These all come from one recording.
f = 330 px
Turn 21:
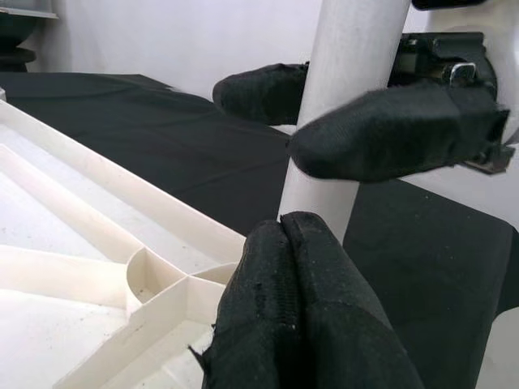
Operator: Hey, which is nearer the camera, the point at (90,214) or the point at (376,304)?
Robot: the point at (376,304)
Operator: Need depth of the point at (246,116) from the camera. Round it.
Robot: 0.16 meters
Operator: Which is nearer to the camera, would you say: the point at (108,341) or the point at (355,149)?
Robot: the point at (355,149)
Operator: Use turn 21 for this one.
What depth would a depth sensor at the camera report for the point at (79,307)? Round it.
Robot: 0.18 meters
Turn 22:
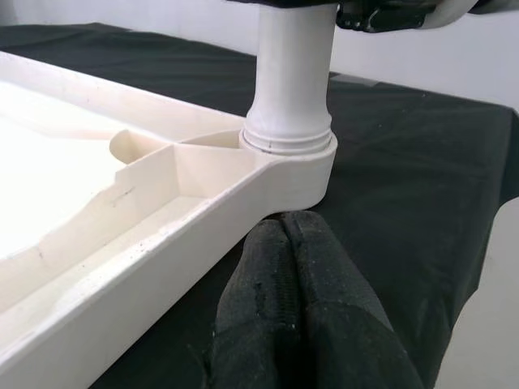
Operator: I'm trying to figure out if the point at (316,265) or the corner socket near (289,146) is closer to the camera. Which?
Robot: the point at (316,265)
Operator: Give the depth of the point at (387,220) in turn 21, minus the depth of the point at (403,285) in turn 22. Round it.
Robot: 0.22 meters
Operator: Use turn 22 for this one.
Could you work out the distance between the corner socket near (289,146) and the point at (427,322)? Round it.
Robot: 0.12 meters
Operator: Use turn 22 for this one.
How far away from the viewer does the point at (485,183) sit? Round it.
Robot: 0.29 meters
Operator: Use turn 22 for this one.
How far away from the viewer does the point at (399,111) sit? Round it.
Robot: 0.42 meters
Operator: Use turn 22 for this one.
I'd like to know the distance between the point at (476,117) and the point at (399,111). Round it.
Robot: 0.10 meters
